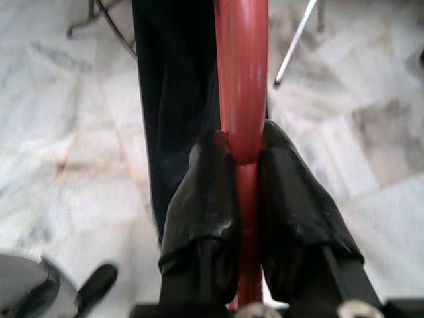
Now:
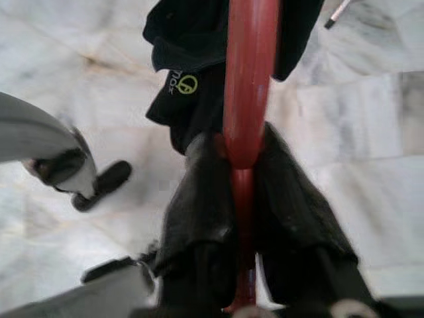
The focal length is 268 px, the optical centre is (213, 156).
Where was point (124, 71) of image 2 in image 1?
[95, 169]
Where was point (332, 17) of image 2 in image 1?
[277, 79]
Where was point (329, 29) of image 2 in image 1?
[278, 89]
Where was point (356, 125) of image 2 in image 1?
[328, 169]
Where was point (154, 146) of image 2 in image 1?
[136, 238]
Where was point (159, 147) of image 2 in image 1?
[141, 239]
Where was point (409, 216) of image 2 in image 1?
[408, 248]
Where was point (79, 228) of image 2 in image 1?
out of view
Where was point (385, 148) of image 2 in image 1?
[362, 184]
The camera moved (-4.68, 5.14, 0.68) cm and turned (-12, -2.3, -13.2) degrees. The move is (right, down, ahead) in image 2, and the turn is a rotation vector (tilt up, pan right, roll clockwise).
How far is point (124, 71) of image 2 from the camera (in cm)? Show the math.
Match in image 1: (95, 169)
Lens distortion: small
Corrected for the turn = (95, 169) rotated by (12, 2.3, 13.2) degrees = (112, 87)
Disparity in y = 87 - 71 = 16 px
Pixels from centre = 87 - 156 = -69 px
Depth = (focal length * move down - pixels from centre * move ahead) / disparity = (268 * 5.14 - (-69) * 0.68) / 16 = (1377.52 - (-46.92)) / 16 = 1424.44 / 16 = 89.0 cm
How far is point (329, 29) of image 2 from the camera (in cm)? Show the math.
Match in image 1: (278, 89)
Lens distortion: small
Corrected for the turn = (278, 89) rotated by (12, 2.3, 13.2) degrees = (316, 44)
Disparity in y = 44 - 29 = 15 px
Pixels from centre = 44 - 156 = -112 px
Depth = (focal length * move down - pixels from centre * move ahead) / disparity = (268 * 5.14 - (-112) * 0.68) / 15 = (1377.52 - (-76.16)) / 15 = 1453.68 / 15 = 96.9 cm
